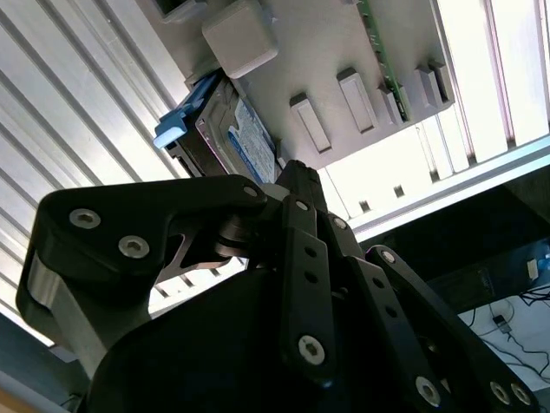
Is the surface at (239,194) less than 20 cm from the camera? Reply YES or NO. -> YES
Is the surface at (467,100) less than 20 cm from the camera? Reply YES or NO. -> NO
Is the surface at (17,15) less than 58 cm from the camera? Reply YES or NO. -> YES
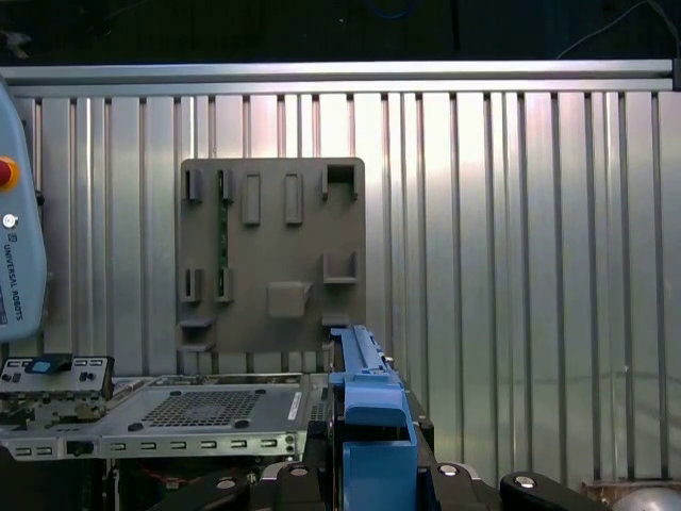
Is the surface at (171,386) less than 30 cm from the camera? Reply YES or NO. -> NO
Is the surface at (34,87) less than 100 cm from the camera? Reply YES or NO. -> YES
Is the surface at (118,25) less than 170 cm from the camera? Reply YES or NO. -> YES
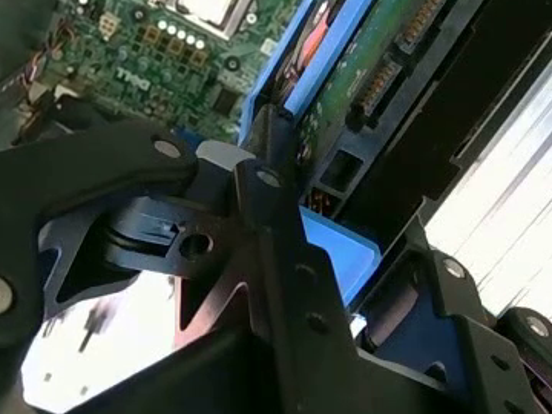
Is the surface at (419,31) less than 5 cm from the camera? Reply YES or NO. -> NO
Is the surface at (69,68) less than 30 cm from the camera? Reply YES or NO. -> NO
Is the surface at (261,0) less than 70 cm from the camera? Reply YES or NO. -> YES
